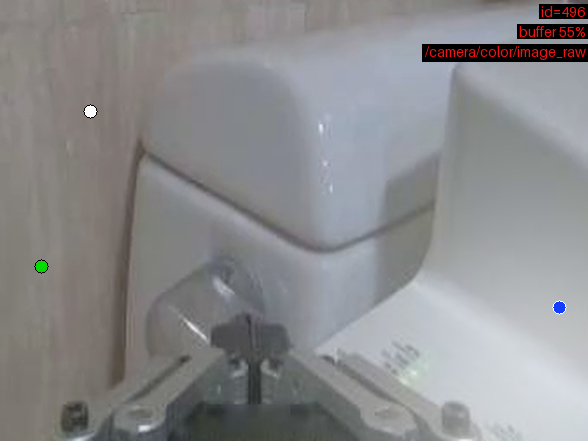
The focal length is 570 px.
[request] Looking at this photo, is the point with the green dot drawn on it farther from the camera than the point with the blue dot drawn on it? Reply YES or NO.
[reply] YES.
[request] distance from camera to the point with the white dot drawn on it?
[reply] It's 13.6 inches away.
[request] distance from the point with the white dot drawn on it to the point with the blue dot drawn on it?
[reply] Best guess: 10.5 inches.
